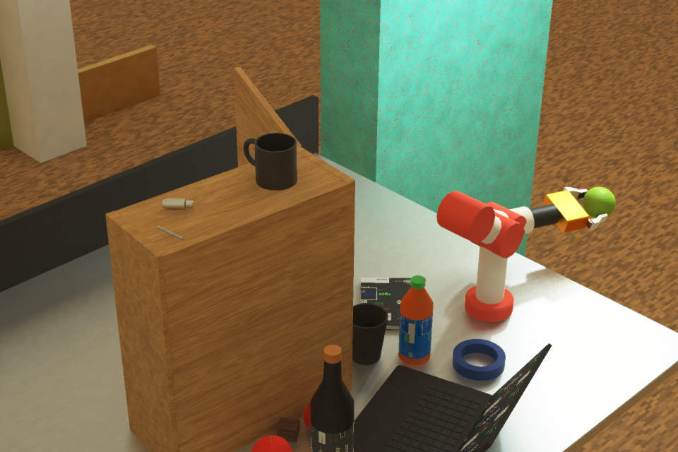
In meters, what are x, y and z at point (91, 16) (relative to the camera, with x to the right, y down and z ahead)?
(-1.322, -1.119, 6.233)

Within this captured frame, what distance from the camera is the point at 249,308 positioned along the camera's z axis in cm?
204.1

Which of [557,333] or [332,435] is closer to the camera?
[332,435]

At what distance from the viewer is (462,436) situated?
2.20 metres

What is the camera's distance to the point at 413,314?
7.661ft

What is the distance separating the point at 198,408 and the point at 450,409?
50.6 centimetres

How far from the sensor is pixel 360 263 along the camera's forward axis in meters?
2.72

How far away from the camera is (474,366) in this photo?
235.8cm

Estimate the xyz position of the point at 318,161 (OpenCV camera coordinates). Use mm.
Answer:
(-37, -118, 2138)

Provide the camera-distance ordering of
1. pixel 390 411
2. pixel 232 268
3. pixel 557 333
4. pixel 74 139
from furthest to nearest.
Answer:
pixel 74 139 → pixel 557 333 → pixel 390 411 → pixel 232 268

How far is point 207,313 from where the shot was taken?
1980 mm

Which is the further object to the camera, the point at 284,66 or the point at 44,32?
the point at 284,66

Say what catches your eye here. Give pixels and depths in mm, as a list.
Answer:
- plug [177, 204]: 1976 mm
- mug [274, 160]: 2015 mm

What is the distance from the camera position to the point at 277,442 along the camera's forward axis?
209.8 cm

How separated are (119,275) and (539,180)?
9.808 feet

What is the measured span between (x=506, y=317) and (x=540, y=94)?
4.647ft

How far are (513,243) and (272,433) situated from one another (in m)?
0.65

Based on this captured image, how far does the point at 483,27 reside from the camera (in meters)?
3.41
